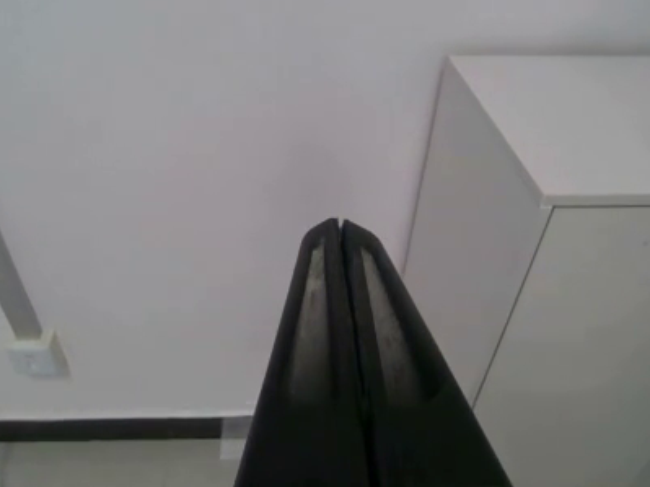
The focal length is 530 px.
Going straight from the pale wall seen at column 184, row 108 to the dark skirting seen at column 21, row 434 covers 72.2 cm.
Of the white cabinet seen at column 624, row 140 and the dark skirting seen at column 21, row 434, the more remote from the camera is the dark skirting.
The range from the camera to the spot at column 585, row 201 is 35.5 cm.
As far as I can tell, the pale wall seen at column 184, row 108 is 57.6 cm from the camera.
